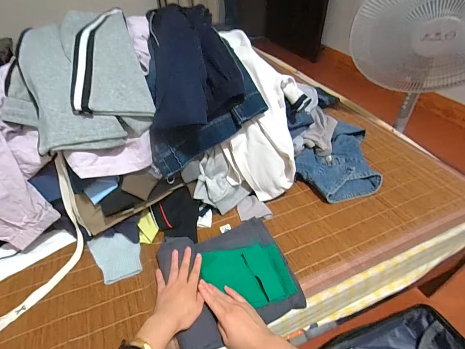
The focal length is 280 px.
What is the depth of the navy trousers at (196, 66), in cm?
63.1
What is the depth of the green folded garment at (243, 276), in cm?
57.5
